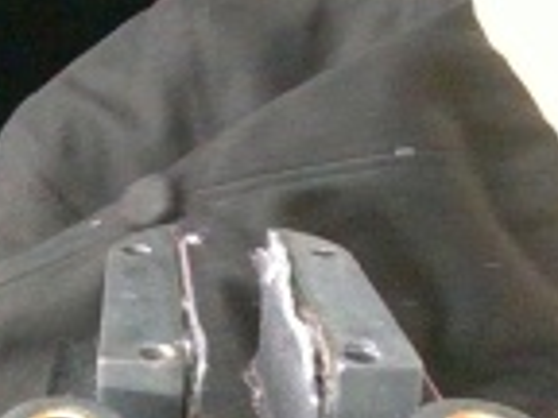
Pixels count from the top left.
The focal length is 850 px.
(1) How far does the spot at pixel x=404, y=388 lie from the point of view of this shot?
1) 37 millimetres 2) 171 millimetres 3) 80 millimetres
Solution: 3) 80 millimetres
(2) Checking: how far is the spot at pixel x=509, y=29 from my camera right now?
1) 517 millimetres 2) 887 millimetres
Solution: 1) 517 millimetres
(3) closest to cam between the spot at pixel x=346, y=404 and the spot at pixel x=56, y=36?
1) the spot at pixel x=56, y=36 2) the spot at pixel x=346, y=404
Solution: 2) the spot at pixel x=346, y=404
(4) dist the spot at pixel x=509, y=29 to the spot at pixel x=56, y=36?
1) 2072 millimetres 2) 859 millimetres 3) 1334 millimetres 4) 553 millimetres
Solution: 2) 859 millimetres
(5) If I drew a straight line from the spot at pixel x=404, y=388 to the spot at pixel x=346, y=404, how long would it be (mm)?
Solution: 5 millimetres
